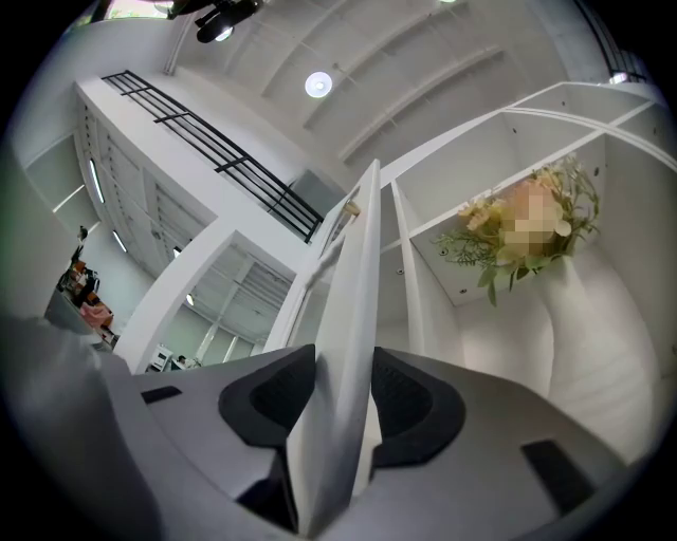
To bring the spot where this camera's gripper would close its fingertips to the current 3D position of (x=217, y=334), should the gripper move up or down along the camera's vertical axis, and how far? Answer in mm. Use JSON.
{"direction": "down", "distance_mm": 2436}

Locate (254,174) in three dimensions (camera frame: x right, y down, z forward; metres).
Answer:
(-1.253, -1.376, 1.978)

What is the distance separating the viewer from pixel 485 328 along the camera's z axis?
25.2 centimetres

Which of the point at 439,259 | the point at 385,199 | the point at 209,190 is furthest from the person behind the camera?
the point at 209,190

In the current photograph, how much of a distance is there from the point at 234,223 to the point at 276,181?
50.50 inches

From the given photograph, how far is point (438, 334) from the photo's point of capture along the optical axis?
0.543ft

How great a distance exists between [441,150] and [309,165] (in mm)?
3569

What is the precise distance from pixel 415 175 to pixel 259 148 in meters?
3.47

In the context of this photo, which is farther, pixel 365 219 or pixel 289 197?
pixel 289 197

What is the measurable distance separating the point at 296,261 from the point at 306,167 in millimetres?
2646

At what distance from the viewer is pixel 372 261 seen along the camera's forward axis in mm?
128

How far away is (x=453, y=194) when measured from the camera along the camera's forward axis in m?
0.42

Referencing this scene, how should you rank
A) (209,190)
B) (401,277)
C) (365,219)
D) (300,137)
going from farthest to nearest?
(300,137)
(209,190)
(401,277)
(365,219)

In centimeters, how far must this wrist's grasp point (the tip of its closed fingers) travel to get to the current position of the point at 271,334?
129.0

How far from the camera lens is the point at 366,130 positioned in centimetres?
336.6

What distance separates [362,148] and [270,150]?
2456mm

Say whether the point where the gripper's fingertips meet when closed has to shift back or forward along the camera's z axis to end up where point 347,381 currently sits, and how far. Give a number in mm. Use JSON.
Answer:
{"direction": "back", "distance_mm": 20}

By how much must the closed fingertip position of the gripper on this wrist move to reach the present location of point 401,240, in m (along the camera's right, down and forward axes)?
(0.101, -0.096, 0.127)

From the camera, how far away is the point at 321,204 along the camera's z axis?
165.69 inches

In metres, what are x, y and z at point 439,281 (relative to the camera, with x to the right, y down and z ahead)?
(0.191, 0.025, 0.278)

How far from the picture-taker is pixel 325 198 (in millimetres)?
4085

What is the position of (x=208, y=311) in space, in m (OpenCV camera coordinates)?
(-4.318, 1.404, 4.305)

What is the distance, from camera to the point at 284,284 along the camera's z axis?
237.8 cm

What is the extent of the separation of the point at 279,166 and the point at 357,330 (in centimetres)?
357.3

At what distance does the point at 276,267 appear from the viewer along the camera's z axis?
1698 millimetres

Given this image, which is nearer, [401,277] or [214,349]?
[401,277]

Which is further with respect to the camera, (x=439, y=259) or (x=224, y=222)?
(x=224, y=222)
